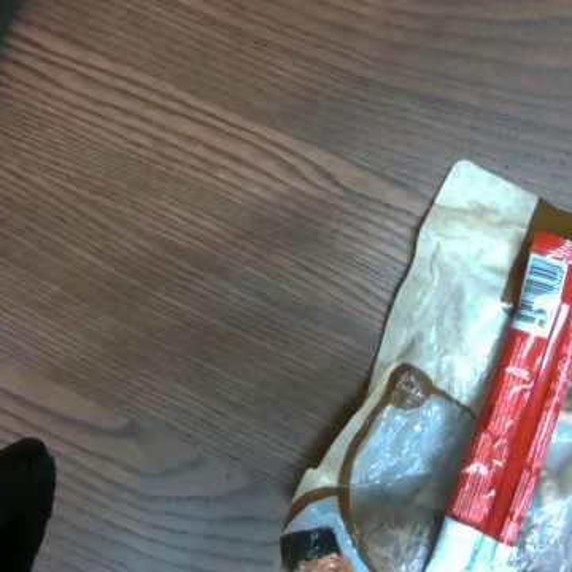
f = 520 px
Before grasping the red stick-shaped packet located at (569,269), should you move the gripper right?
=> yes
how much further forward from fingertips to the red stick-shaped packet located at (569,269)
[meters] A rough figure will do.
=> 0.12m
